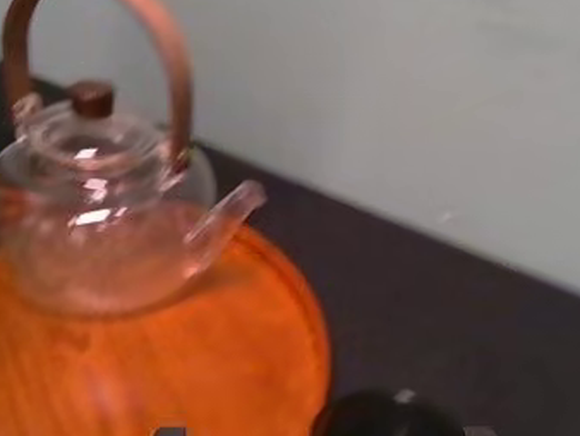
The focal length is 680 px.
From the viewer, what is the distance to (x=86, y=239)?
1.236ft

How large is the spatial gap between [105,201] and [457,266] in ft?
0.84

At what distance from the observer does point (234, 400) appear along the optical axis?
0.35 m

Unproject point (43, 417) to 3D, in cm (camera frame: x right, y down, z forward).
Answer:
(-12.2, 10.0, 33.3)

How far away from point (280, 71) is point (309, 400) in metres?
0.31

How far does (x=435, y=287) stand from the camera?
469 mm

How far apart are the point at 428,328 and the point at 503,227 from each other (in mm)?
126

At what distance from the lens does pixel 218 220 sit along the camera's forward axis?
389mm

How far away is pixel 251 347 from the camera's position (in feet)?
1.29

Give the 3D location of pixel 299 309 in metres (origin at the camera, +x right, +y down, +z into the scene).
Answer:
(0.006, 0.058, 0.424)

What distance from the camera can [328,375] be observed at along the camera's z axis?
1.192 ft

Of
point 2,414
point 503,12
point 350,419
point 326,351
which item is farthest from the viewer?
point 503,12

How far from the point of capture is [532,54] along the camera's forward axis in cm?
45.3

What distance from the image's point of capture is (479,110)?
1.599ft

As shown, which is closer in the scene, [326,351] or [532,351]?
[326,351]

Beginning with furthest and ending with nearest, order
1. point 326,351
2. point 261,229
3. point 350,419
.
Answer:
1. point 261,229
2. point 326,351
3. point 350,419

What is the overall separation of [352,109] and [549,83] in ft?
0.51

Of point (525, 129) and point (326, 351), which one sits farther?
point (525, 129)

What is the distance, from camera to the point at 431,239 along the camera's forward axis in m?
0.53

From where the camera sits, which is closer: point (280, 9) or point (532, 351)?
point (532, 351)

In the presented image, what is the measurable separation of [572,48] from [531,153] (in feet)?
0.25

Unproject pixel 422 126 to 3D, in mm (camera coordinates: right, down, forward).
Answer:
(101, -70, 517)

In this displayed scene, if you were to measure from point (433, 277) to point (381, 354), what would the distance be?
100 millimetres
